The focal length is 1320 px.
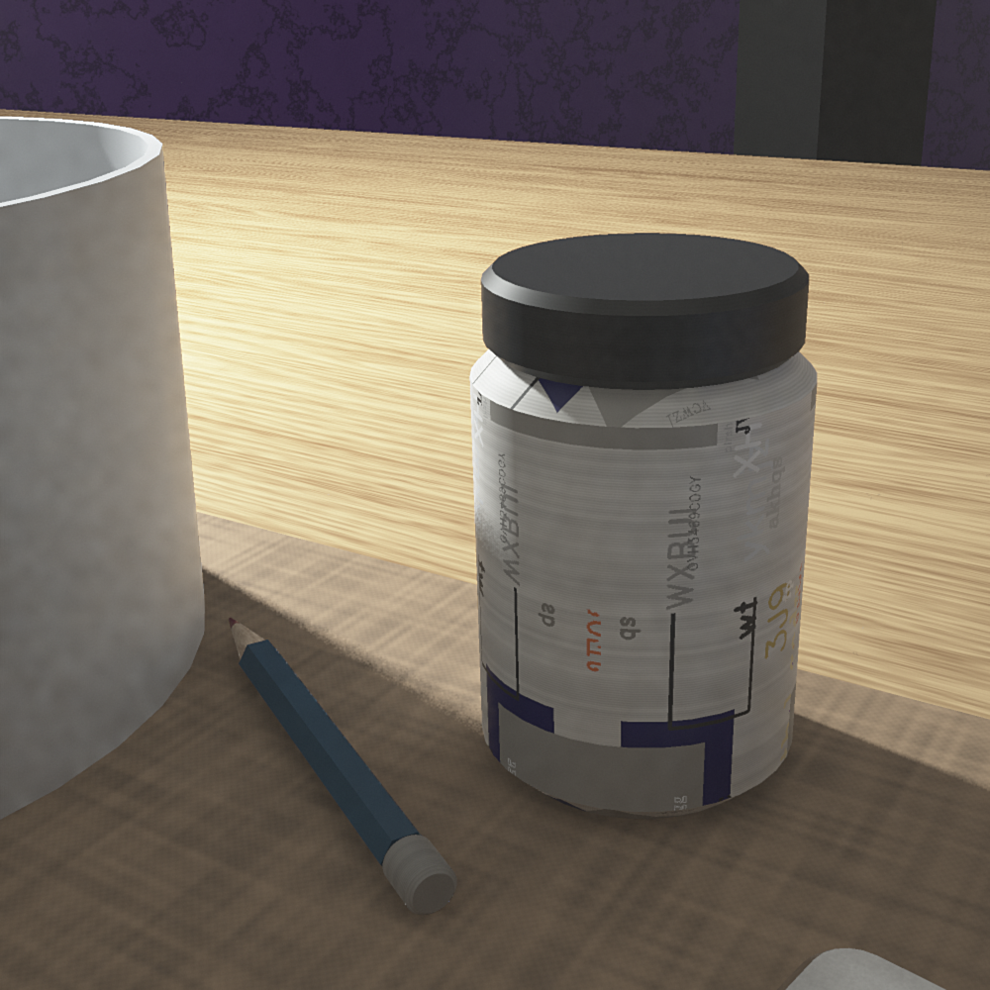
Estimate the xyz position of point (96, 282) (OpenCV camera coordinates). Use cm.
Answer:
(-7.6, -4.0, 25.2)

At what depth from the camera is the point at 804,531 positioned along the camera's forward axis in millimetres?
243

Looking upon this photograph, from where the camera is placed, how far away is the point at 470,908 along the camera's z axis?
9.02 inches

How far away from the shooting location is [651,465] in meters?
0.217

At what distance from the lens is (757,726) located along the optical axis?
24.5cm

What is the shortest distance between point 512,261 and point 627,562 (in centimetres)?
5.9

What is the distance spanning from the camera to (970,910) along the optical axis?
0.225 m

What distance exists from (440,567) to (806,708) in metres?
0.112

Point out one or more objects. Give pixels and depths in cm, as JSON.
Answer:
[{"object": "pencil", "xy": [347, 778], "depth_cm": 25.0}]

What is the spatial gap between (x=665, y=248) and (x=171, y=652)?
142mm

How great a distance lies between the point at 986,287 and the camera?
62.7 cm

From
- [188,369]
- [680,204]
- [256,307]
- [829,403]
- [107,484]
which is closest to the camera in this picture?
[107,484]

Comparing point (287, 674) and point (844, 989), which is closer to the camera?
point (844, 989)

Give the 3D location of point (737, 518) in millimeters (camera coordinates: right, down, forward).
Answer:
(41, 4, 224)

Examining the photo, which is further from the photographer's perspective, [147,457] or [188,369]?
[188,369]

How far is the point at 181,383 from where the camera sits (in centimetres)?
30.5

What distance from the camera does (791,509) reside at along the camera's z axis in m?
0.233

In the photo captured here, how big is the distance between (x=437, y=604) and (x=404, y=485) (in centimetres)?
8.4
